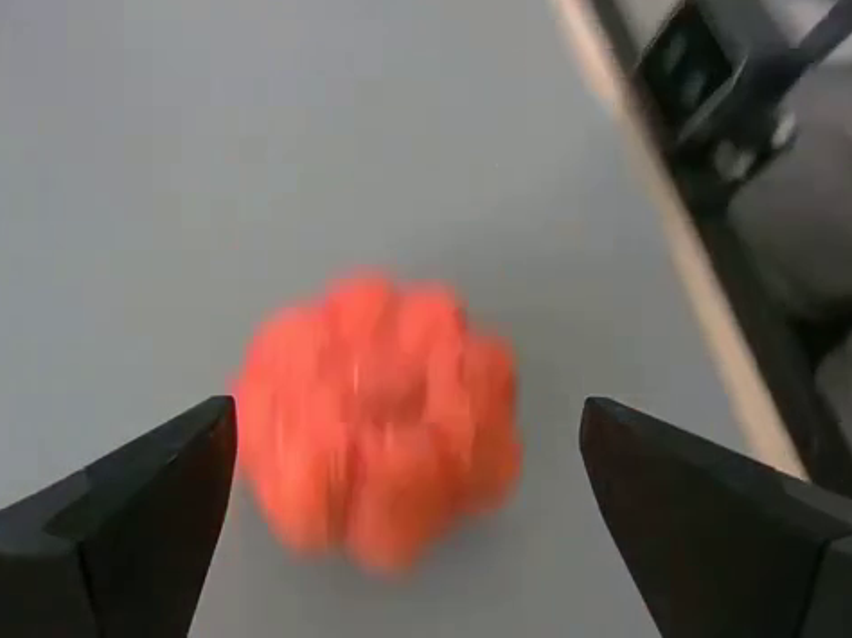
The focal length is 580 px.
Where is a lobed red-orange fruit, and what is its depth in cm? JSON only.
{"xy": [378, 439], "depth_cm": 13.5}
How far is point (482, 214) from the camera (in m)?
0.232
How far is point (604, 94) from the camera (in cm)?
26.5
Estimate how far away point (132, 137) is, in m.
0.234
